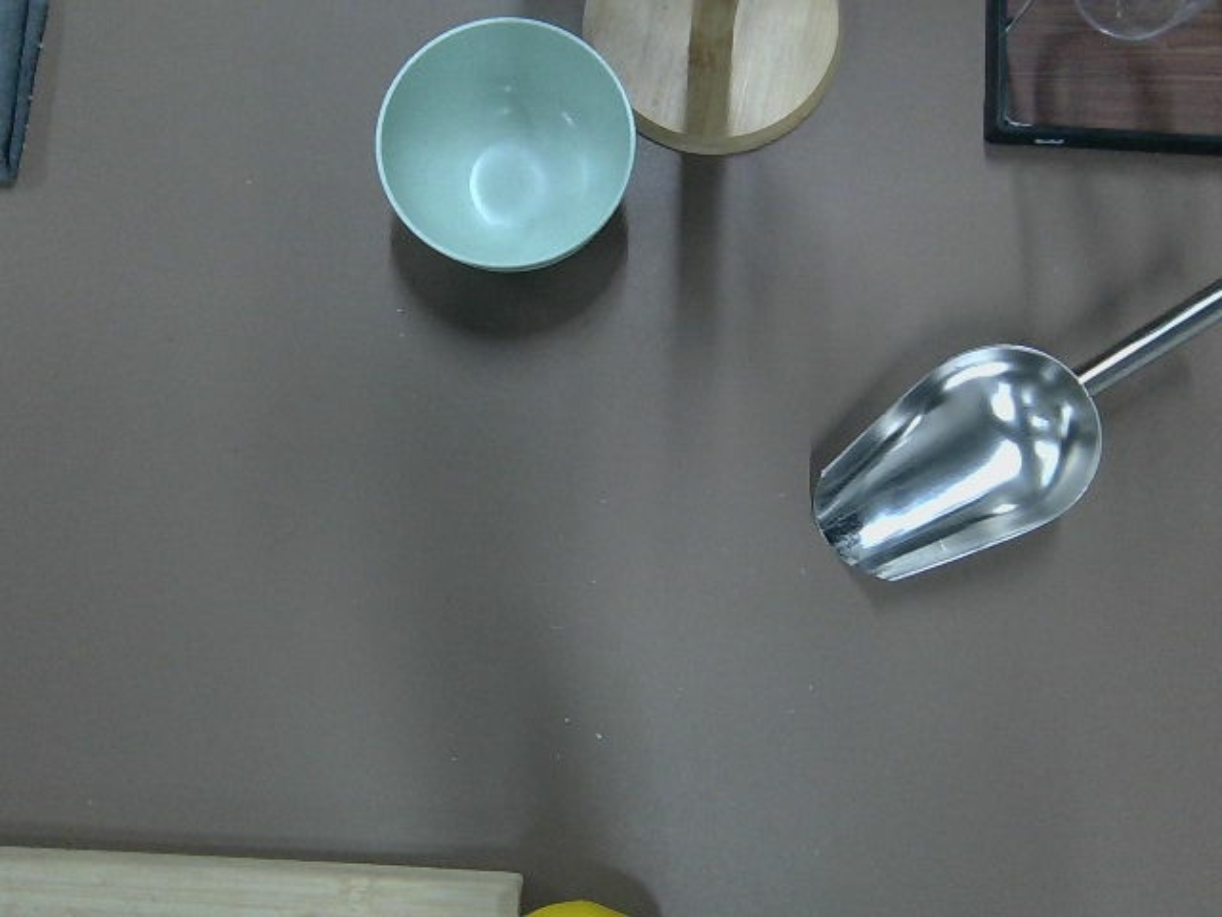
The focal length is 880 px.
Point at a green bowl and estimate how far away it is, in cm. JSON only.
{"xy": [506, 144], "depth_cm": 50.5}
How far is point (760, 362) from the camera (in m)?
0.500
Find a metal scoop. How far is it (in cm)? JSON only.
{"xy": [965, 461], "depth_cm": 46.6}
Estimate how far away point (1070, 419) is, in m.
0.456
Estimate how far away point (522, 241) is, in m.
0.498
